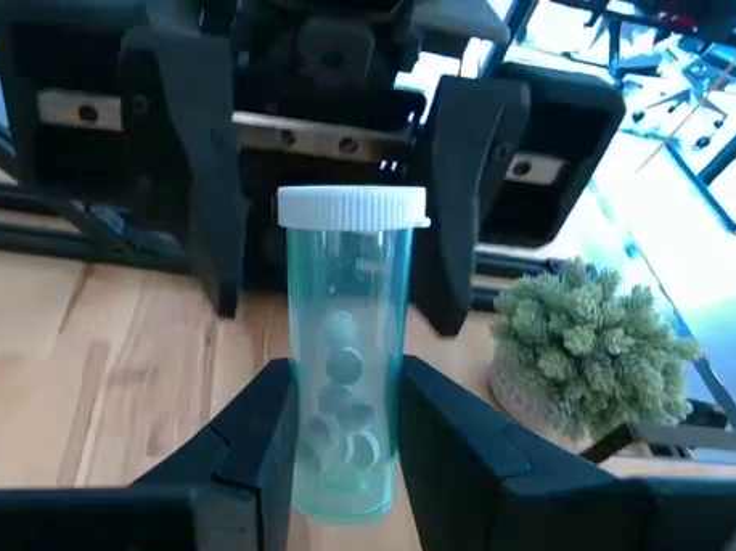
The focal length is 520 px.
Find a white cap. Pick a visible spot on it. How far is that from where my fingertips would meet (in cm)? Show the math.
Where the fingertips would meet: at (347, 378), depth ≈ 10.9 cm
White cap: at (352, 208), depth ≈ 8.9 cm
Forward = object depth - fingertip depth = 8.9 - 10.9 = -2.0 cm
Right of the fingertips ≈ -0.1 cm
Down from the fingertips ≈ -3.3 cm
Distance = √(forward² + right² + down²) = √((-2.0)² + (-0.1)² + (-3.3)²) = 3.9 cm
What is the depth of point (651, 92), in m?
3.19
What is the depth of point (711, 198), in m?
2.58
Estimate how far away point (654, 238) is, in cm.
222.1
